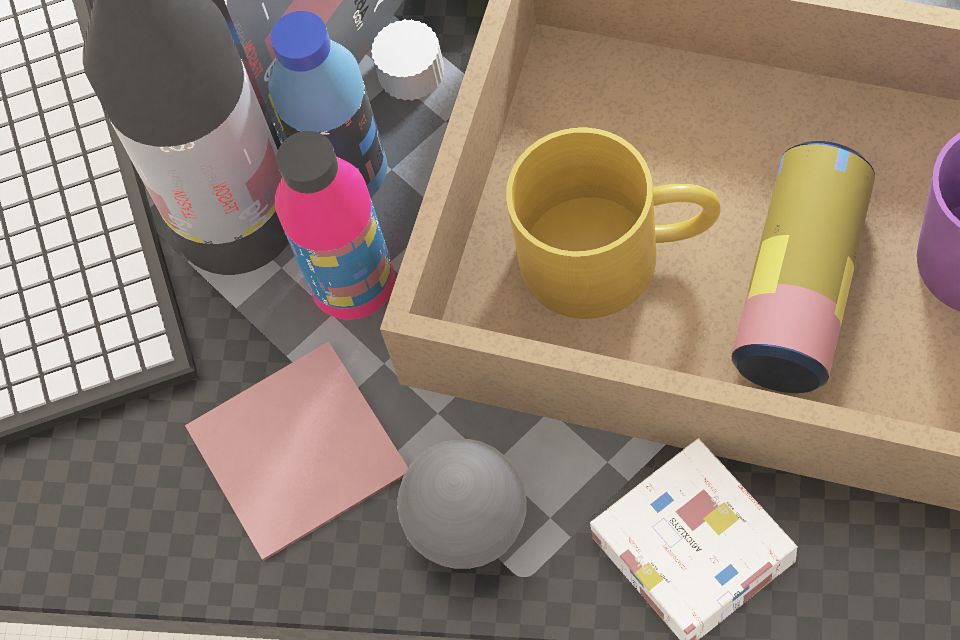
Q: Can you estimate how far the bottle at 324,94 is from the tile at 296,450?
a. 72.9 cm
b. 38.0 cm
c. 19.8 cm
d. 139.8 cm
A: c
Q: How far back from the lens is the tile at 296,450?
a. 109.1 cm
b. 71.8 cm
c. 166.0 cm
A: a
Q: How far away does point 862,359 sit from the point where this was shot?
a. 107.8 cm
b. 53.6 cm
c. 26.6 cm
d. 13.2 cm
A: a
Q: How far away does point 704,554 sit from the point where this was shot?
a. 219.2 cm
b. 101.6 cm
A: b
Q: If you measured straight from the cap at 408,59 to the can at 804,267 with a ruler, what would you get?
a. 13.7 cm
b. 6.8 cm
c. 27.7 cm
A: c
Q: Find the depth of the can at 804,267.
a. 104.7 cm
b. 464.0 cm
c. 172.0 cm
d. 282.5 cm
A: a
